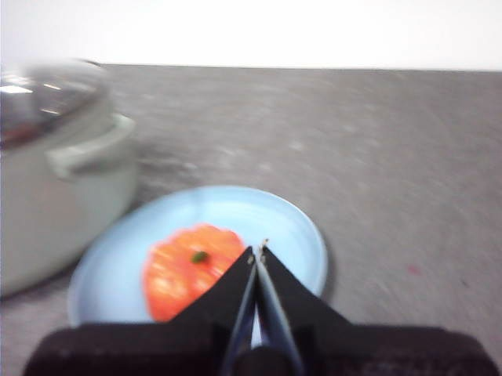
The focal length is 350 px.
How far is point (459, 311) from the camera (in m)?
0.259
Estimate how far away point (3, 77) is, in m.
0.381
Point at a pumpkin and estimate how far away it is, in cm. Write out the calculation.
Position in the image: (184, 270)
Opposite edges: (144, 296), (228, 230)
Size in the image = √((228 - 144)² + (296 - 230)²) = 107 px
True size ≈ 7.4 cm
Distance from the camera = focal length · true size / size in the image = 350 · 7.4 / 107 = 24.2 cm
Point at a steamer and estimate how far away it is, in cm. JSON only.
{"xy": [55, 173], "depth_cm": 26.8}
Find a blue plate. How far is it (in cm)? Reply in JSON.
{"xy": [118, 270], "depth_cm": 31.0}
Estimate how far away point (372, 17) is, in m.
0.665
